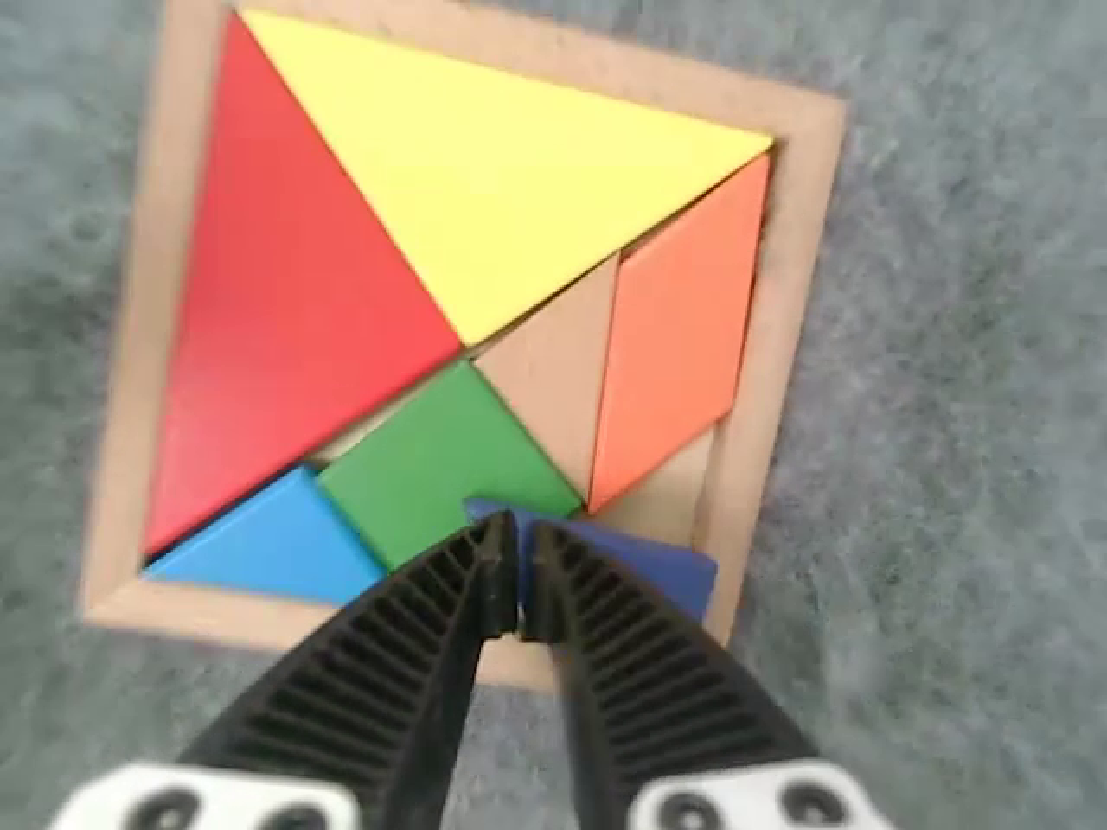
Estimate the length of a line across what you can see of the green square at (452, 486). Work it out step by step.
Real size ≈ 3.7 cm
Edge pixels: (372, 552), (523, 429)
Size in the image = √((523 − 372)² + (552 − 429)²) = 195 px
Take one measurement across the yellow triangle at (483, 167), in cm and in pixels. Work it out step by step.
Real size ≈ 4.7 cm
Edge pixels: (446, 319), (507, 74)
Size in the image = √((507 − 446)² + (319 − 74)²) = 252 px
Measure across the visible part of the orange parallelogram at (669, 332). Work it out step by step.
Real size ≈ 2.6 cm
Edge pixels: (610, 324), (744, 343)
Size in the image = √((744 − 610)² + (343 − 324)²) = 135 px
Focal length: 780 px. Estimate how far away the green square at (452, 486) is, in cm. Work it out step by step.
Distance = focal length × real size ÷ size in the image = 780 × 3.7 ÷ 195 = 14.8 cm
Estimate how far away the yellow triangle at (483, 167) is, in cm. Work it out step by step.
Distance = focal length × real size ÷ size in the image = 780 × 4.7 ÷ 252 = 14.5 cm
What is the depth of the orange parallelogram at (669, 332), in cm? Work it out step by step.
Distance = focal length × real size ÷ size in the image = 780 × 2.6 ÷ 135 = 15.0 cm
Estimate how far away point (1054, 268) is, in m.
0.17
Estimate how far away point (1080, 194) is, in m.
0.17
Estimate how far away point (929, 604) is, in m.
0.17
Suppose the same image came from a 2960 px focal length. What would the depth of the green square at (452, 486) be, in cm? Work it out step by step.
Distance = focal length × real size ÷ size in the image = 2960 × 3.7 ÷ 195 = 56.2 cm
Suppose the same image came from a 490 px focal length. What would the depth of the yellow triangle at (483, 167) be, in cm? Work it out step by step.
Distance = focal length × real size ÷ size in the image = 490 × 4.7 ÷ 252 = 9.1 cm
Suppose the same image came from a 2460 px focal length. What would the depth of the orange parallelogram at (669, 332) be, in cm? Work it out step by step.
Distance = focal length × real size ÷ size in the image = 2460 × 2.6 ÷ 135 = 47.4 cm
